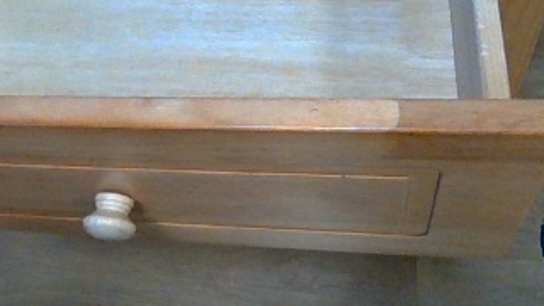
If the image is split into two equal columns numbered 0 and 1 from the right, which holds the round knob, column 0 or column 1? column 1
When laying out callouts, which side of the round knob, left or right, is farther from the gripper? left
